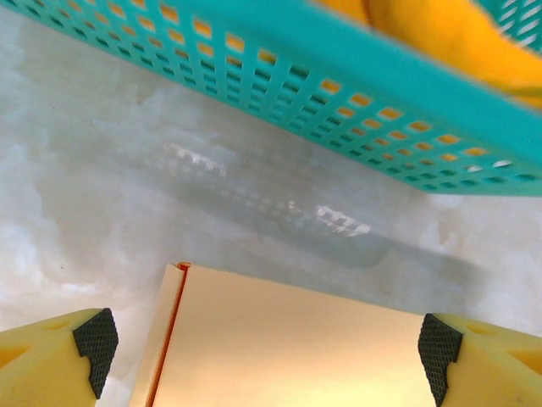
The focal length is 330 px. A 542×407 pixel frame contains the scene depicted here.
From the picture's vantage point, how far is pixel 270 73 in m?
0.110

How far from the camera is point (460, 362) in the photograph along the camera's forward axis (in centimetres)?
7.6

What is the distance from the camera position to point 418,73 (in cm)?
7.1

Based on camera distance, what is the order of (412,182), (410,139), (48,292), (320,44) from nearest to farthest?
(320,44), (410,139), (48,292), (412,182)

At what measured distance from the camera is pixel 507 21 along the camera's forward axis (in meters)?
0.193

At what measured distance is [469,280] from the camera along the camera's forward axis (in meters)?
0.182

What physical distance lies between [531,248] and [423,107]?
17.7cm

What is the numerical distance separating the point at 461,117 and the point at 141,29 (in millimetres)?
108

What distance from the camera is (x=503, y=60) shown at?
0.114 meters

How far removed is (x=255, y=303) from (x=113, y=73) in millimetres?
135

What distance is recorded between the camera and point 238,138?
0.567 feet

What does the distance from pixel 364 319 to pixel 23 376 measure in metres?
0.104

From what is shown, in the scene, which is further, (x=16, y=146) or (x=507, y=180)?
(x=16, y=146)

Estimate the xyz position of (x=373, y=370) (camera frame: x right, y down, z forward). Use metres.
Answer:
(0.039, 0.060, 0.120)

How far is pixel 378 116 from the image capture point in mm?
110

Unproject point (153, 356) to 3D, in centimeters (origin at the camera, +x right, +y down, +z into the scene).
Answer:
(-3.6, 4.9, 10.8)

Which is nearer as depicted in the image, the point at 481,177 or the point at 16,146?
the point at 481,177

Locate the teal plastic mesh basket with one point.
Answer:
(339, 93)
